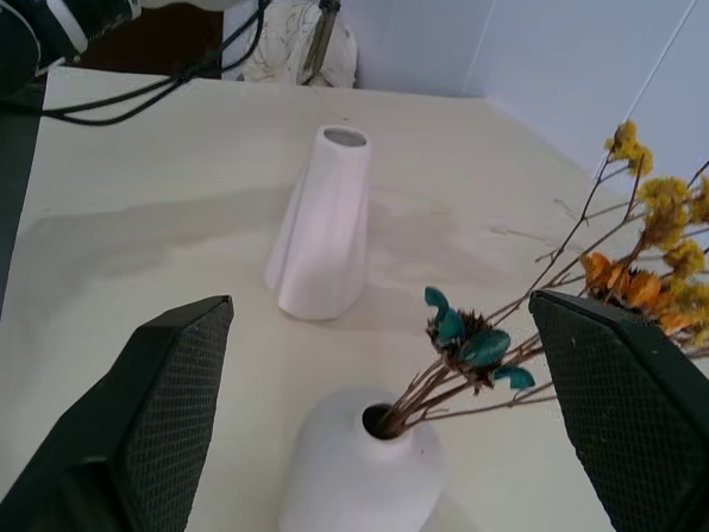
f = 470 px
**From where this photo was taken, how far away is pixel [451, 335]? Answer in millimetres.**
156 mm

**nearer the camera? pixel [233, 275] or pixel [162, 530]**
pixel [162, 530]

**Give me the depth of pixel [271, 524]. Answer in millimetres.**
243 mm

**Tell me the distance from the camera to pixel [534, 299]. Answer in millimetres.**
105 mm

**Pixel [269, 517] is how far from the camera? Answer in millimetres.**
245 mm

